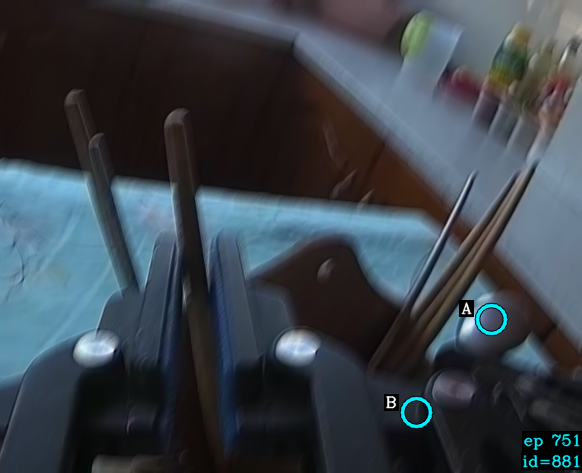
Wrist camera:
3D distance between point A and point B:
17cm
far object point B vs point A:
Point A
